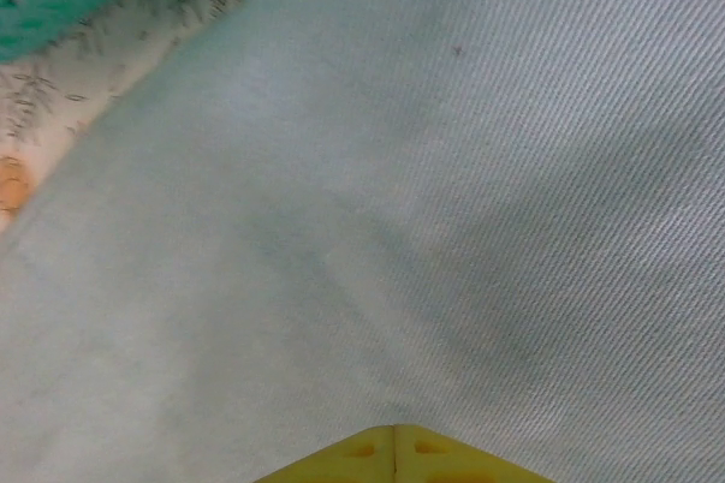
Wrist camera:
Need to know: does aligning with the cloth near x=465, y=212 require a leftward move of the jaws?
no
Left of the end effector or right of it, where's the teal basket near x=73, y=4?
left
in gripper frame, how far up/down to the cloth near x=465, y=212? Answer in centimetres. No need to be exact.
up by 3 centimetres
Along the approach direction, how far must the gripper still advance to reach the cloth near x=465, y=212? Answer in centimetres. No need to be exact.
5 centimetres
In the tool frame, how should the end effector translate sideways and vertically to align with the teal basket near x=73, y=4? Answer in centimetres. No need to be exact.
left by 9 centimetres and up by 8 centimetres
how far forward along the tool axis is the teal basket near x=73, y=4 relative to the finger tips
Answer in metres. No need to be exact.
0.08 metres
